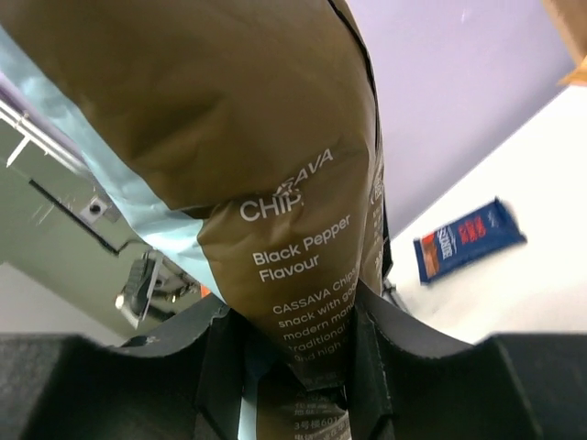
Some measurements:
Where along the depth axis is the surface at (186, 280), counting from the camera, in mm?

964 millimetres

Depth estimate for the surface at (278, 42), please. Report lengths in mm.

69 millimetres

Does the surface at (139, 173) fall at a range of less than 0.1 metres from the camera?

yes

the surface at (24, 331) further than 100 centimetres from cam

yes

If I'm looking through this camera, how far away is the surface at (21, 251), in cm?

246.7 centimetres

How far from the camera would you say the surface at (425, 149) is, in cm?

87.9 centimetres

